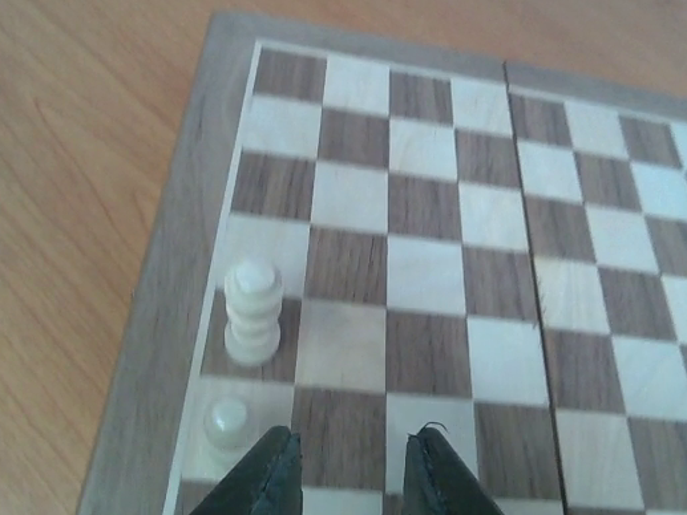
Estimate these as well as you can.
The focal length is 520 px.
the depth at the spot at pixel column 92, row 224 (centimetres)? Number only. 20.7
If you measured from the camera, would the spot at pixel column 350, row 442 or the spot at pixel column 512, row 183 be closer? spot at pixel column 350, row 442
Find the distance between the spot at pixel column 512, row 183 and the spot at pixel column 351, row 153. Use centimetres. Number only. 7.0
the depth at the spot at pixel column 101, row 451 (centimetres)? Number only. 14.7
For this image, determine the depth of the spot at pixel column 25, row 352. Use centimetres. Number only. 17.9
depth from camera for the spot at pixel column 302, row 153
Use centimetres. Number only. 21.2
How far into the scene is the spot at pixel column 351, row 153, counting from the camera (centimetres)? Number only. 21.7
